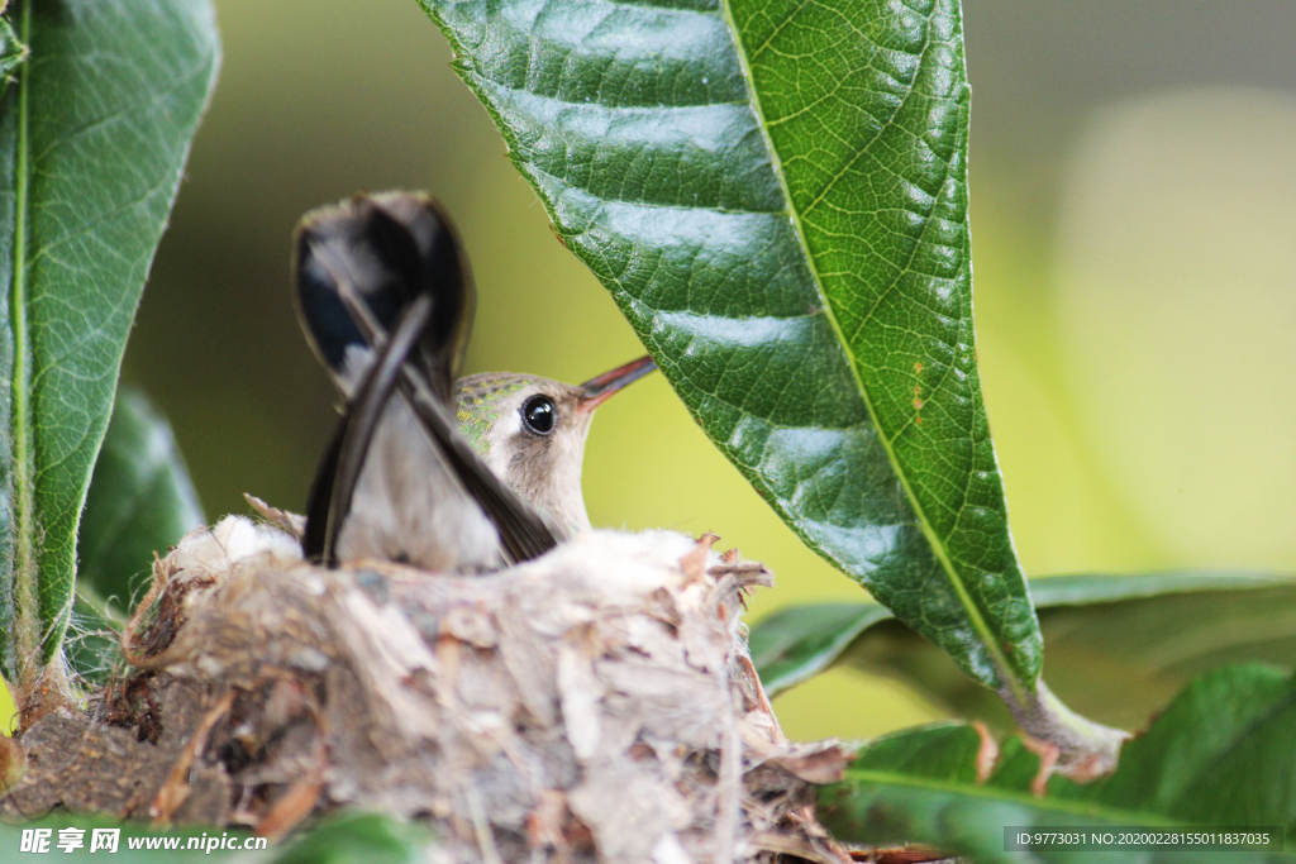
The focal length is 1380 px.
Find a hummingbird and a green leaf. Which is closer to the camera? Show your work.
Hummingbird: at (420, 410), depth ~ 14.0 cm
Green leaf: at (127, 525), depth ~ 17.8 cm
Compare the depths: 14.0 < 17.8
Answer: hummingbird
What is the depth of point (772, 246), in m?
0.14
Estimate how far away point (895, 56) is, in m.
0.13
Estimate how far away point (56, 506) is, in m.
0.14
